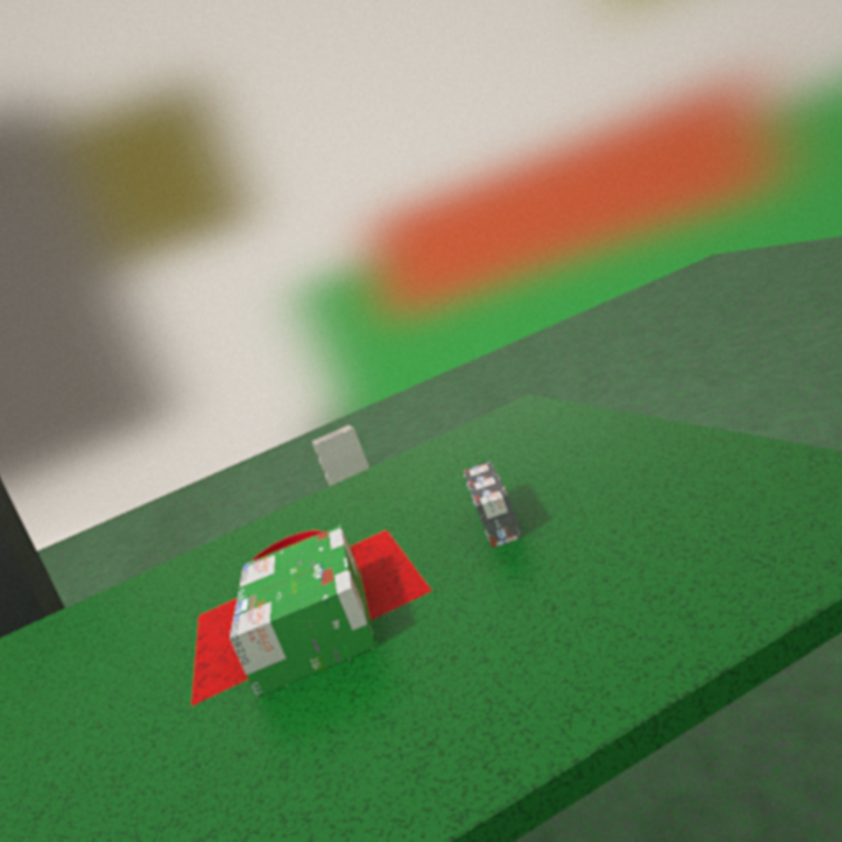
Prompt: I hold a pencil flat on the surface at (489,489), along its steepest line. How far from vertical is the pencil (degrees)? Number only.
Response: 90

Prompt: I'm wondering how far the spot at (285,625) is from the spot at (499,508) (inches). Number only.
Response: 11

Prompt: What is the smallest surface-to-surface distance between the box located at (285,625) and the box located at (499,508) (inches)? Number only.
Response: 6

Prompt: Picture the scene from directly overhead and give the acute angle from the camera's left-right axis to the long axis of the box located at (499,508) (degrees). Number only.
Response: 87

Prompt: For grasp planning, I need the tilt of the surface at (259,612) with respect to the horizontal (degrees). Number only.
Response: 0

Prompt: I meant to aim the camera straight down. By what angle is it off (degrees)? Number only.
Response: 76

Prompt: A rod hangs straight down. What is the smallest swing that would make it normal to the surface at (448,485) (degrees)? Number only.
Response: 0

